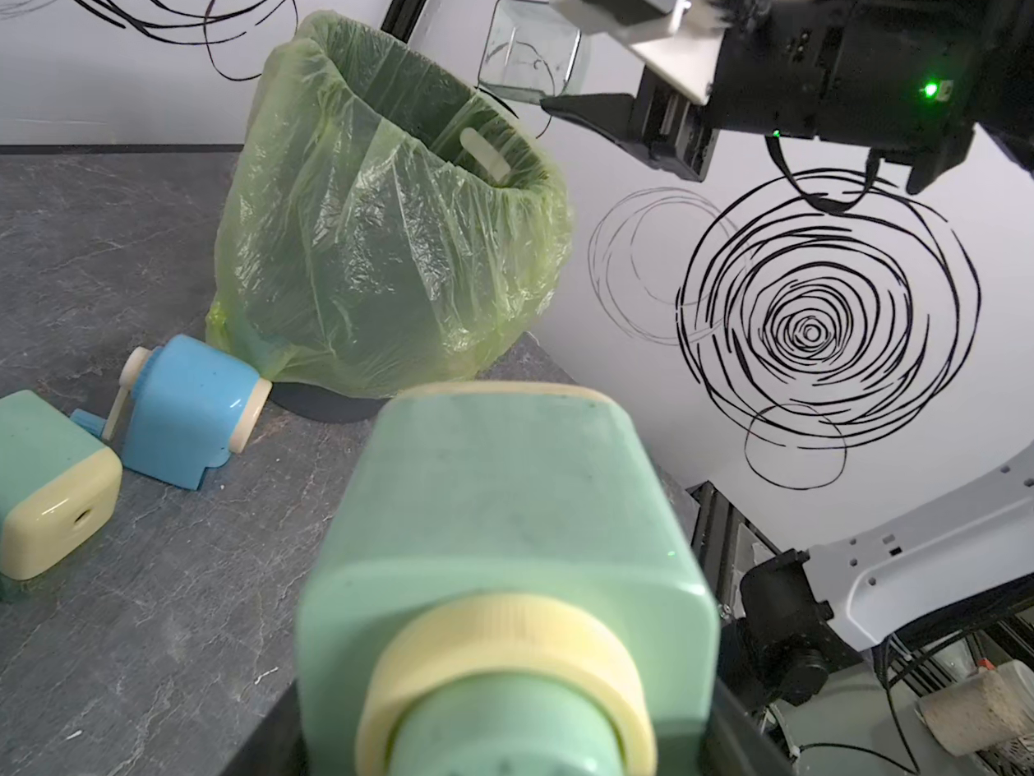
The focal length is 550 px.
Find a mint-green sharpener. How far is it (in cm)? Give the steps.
Location: (505, 621)
Edges: (297, 618), (717, 618)
Span in the image = 717 − 297 = 420 px
Real span ≈ 5.3 cm
Distance from the camera = focal length × real span / span in the image = 550 × 5.3 / 420 = 6.9 cm
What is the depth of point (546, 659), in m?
0.061
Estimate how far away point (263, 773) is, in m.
0.066
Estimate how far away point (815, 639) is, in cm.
44.6
